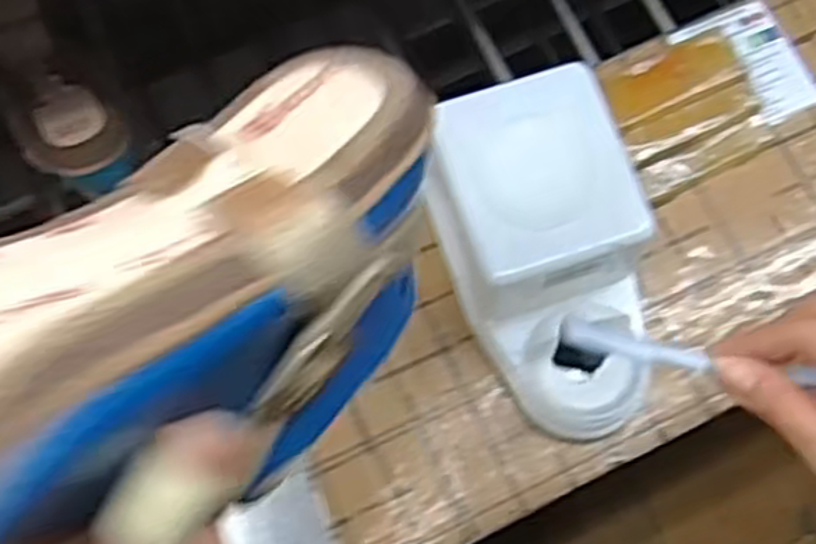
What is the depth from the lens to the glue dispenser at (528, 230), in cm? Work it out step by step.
Edge pixels: (494, 85), (611, 434)
Actual size across the line of sight ≈ 20.6 cm
Apparent size = √((611 − 494)² + (434 − 85)²) = 368 px
Focal length ≈ 980 px
Distance from the camera = focal length × actual size ÷ apparent size = 980 × 20.6 ÷ 368 = 54.9 cm
